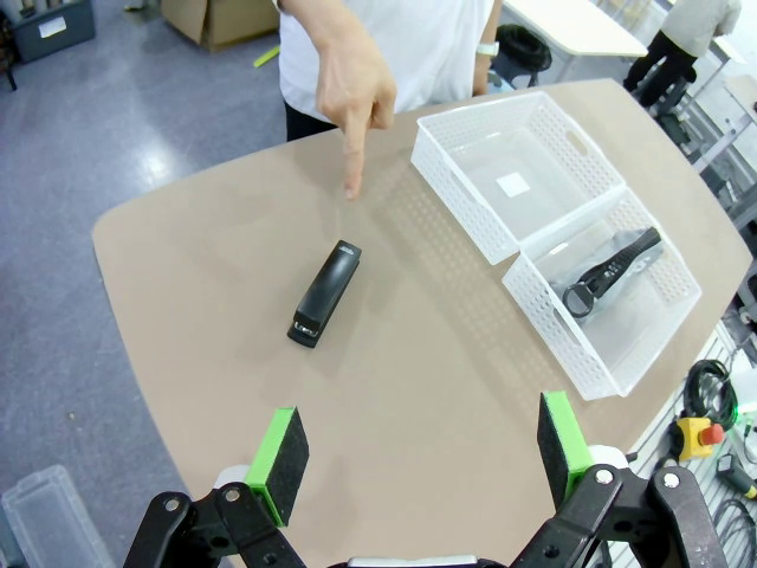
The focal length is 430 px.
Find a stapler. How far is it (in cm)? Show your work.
Location: (325, 294)
Endpoints: (297, 342), (350, 244)
Size in pixels = √((350 - 297)² + (342 - 244)²) = 111 px
True size ≈ 11.9 cm
Depth = focal length × true size / size in pixels = 430 × 11.9 / 111 = 46.1 cm
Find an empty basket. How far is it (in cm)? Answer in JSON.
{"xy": [450, 189], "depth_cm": 54.6}
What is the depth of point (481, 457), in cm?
43.6
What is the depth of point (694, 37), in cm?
180.1
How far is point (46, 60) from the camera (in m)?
1.675
